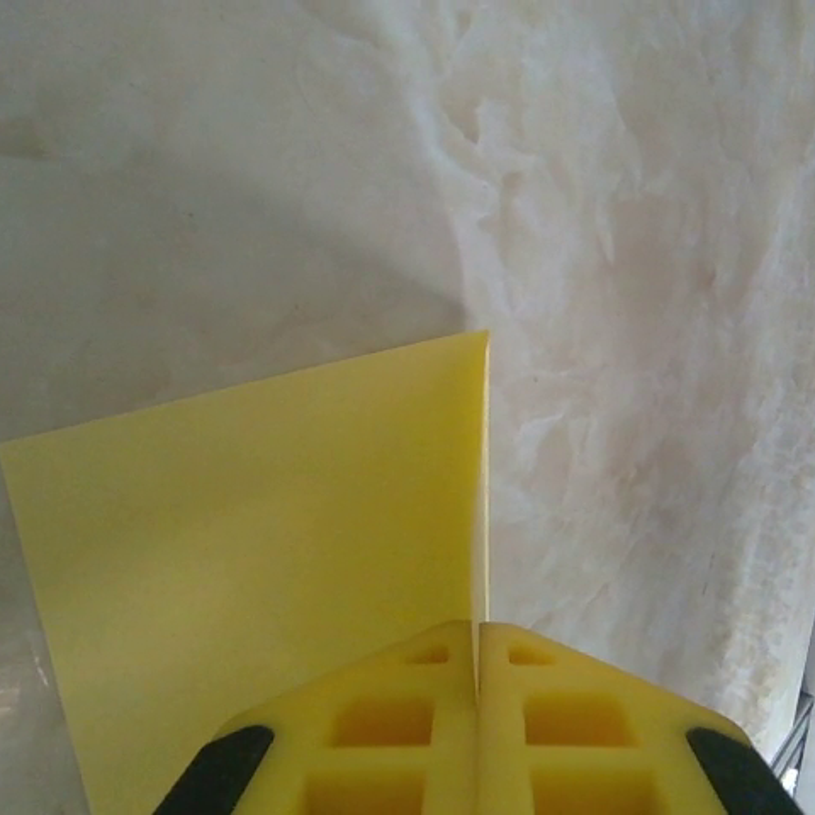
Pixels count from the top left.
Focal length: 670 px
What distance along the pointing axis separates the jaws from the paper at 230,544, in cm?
Estimated 2.4 centimetres.
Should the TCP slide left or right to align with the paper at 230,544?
Left!
